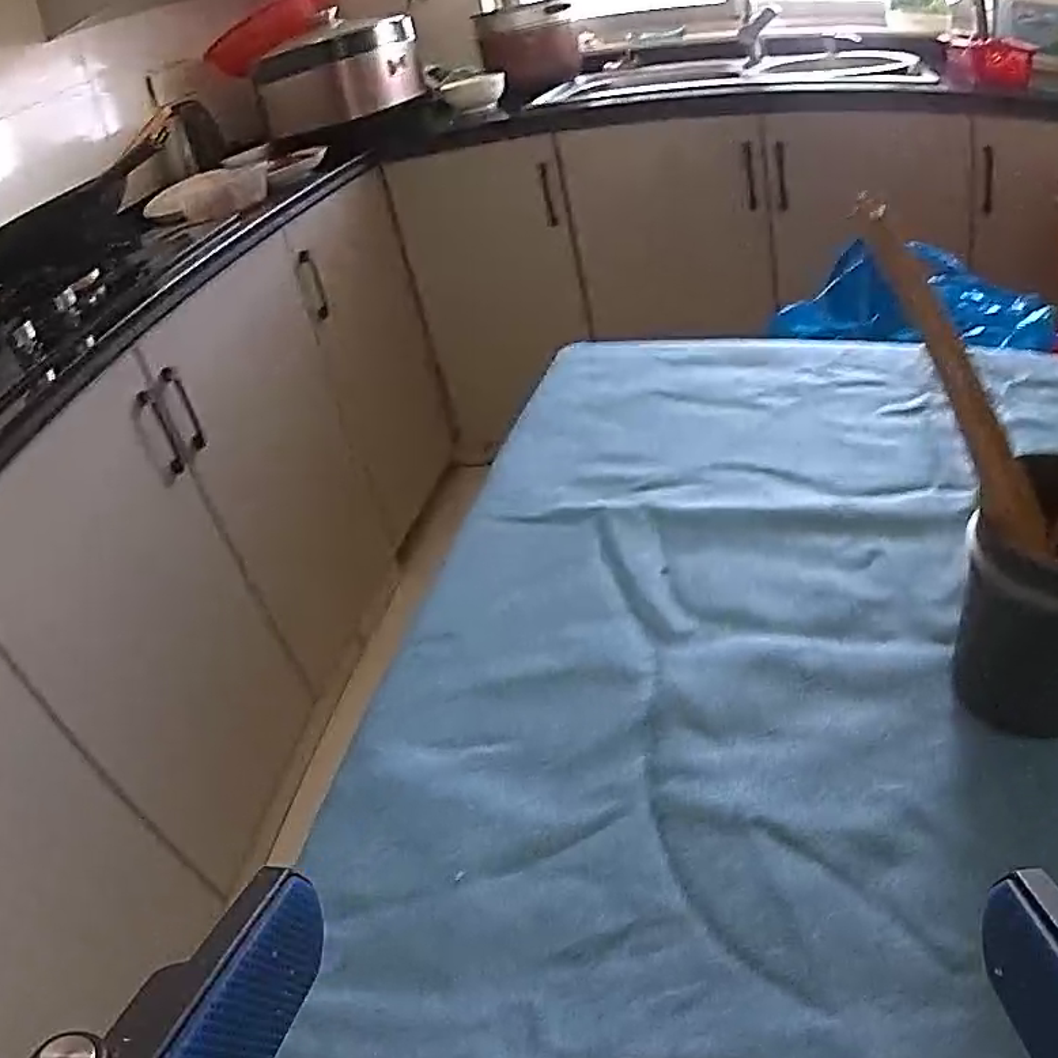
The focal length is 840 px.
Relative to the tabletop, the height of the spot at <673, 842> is 0mm.
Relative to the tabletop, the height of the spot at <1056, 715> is 16mm.
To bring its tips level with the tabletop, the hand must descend 175mm.
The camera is 292mm above the tabletop.
